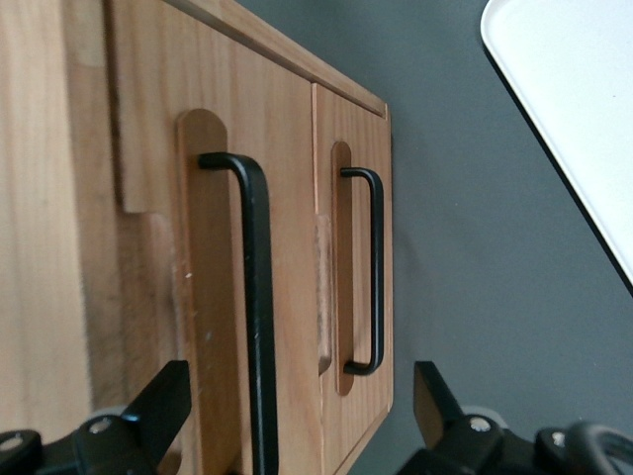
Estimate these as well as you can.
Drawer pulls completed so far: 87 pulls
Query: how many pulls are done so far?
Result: 87 pulls
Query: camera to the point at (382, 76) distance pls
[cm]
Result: It's 41.2 cm away.
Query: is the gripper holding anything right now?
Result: No, nothing
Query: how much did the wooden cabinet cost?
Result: Can't tell from the photo
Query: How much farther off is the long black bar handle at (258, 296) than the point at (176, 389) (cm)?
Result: About 3.5 cm.
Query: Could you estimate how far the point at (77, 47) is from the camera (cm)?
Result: Roughly 13.0 cm.
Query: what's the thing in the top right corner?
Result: A white, flat panel with a rounded corner
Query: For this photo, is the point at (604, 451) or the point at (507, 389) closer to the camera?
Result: Should be the point at (604, 451).
